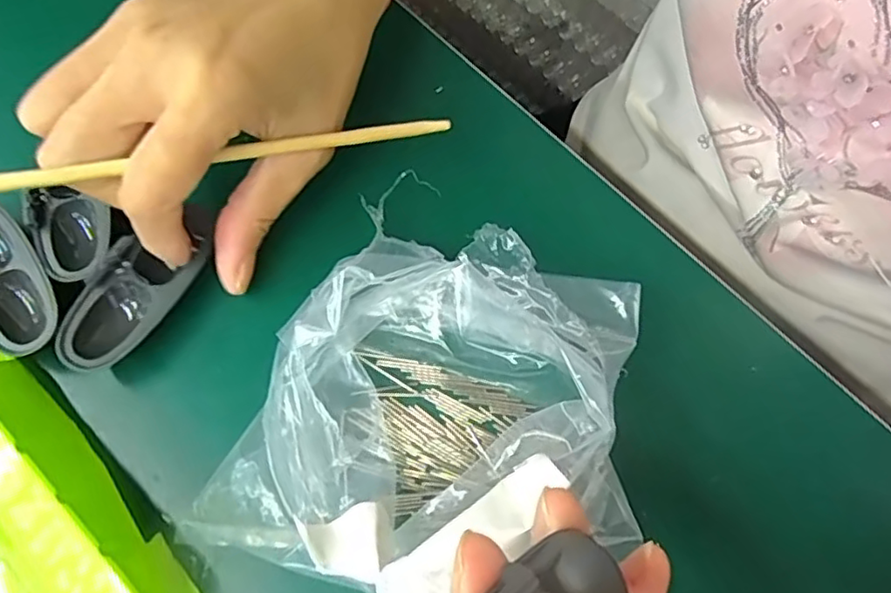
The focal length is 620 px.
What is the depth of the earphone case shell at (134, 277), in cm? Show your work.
Edges: (200, 206), (67, 368)
Actual size ≈ 7.5 cm
Size in pixels = √((200 − 67)² + (368 − 206)²) = 210 px
Distance from the camera = focal length × actual size ÷ size in pixels = 620 × 7.5 ÷ 210 = 22.1 cm
